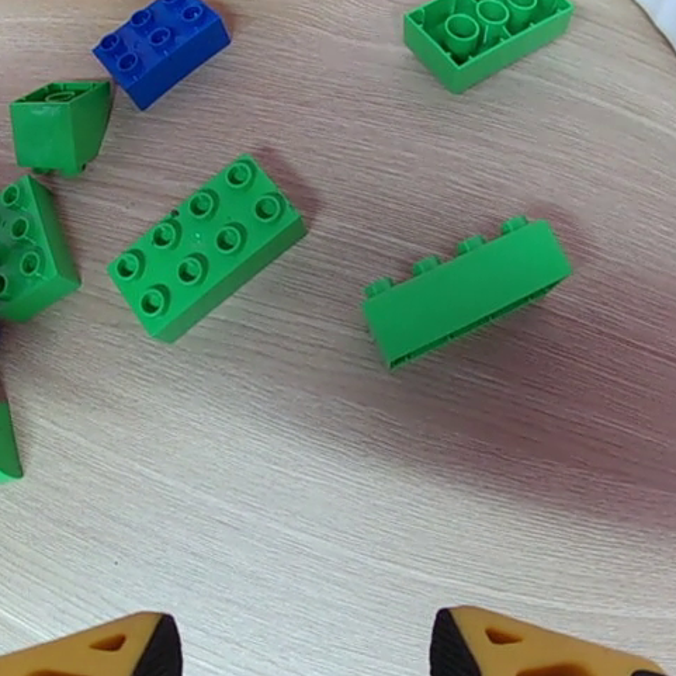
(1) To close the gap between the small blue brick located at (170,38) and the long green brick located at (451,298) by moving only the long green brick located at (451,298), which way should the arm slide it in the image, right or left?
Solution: Left
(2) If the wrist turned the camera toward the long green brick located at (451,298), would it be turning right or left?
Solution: Right
